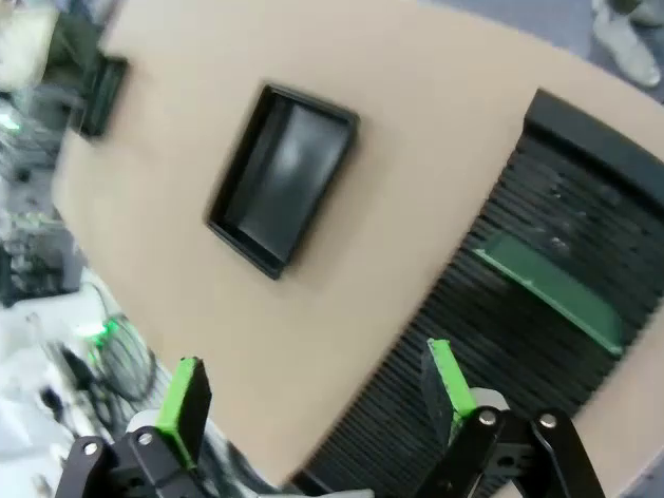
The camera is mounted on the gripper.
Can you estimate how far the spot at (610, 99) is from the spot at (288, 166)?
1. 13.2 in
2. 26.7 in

1. 13.2 in

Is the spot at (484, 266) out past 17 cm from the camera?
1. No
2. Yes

2. Yes

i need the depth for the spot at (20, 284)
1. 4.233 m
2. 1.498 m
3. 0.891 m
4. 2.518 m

4. 2.518 m

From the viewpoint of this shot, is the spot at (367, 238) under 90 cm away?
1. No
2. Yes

2. Yes

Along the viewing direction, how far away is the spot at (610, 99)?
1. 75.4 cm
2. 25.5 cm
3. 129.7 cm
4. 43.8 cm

2. 25.5 cm

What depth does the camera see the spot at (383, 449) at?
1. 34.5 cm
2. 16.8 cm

1. 34.5 cm

